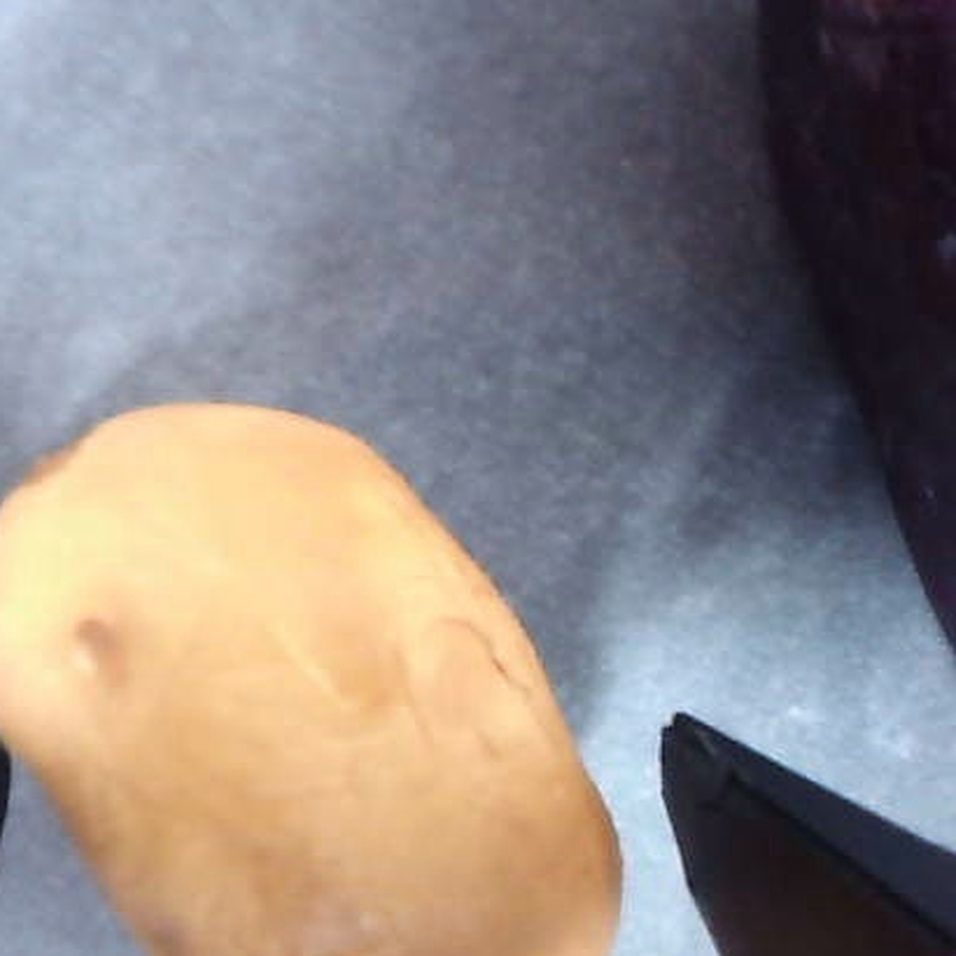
Seen in the photo, is the potato @ x=278, y=703 positioned left or right of the purple eggplant @ x=915, y=89? Left.
In image coordinates, must the potato @ x=278, y=703 move up or down to reach the purple eggplant @ x=915, y=89? Up.
Hey, if I nudge the gripper 4cm forward, are the fingertips going to end up short of the purple eggplant @ x=915, y=89? No.
